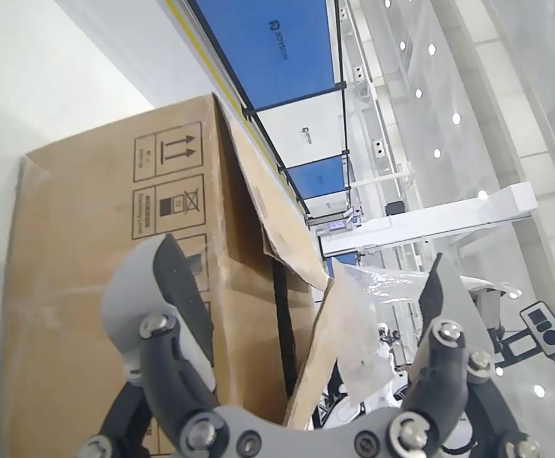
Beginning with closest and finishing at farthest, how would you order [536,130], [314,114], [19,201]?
[19,201] → [314,114] → [536,130]

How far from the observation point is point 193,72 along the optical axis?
6.814 feet

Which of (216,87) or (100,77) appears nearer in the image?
(100,77)

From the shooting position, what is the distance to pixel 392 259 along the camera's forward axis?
6.925 meters

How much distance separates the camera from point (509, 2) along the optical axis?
4320 millimetres

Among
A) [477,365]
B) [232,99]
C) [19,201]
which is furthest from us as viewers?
[232,99]

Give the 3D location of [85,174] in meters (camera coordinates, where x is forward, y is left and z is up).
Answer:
(0.203, 0.130, 0.037)

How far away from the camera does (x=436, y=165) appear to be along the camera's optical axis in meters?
6.296

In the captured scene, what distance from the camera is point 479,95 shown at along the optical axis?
4980 millimetres

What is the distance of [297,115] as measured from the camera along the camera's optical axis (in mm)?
3176

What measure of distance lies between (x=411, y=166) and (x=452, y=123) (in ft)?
4.238

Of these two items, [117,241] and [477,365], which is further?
[117,241]

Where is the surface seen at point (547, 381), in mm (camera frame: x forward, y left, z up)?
(4075, -4742, -2697)

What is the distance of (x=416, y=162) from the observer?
6486 mm

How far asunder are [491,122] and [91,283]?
649.4 cm

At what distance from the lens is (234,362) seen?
0.139 metres

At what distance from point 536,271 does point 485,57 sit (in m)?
3.908

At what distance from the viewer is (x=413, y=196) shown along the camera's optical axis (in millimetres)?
6534

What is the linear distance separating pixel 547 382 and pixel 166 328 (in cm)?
678.3

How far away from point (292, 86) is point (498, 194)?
4023 millimetres

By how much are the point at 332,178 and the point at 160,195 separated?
4.552m

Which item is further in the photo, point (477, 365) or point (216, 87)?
point (216, 87)

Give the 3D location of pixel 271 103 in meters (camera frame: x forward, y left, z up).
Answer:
(2.987, 0.056, 1.291)
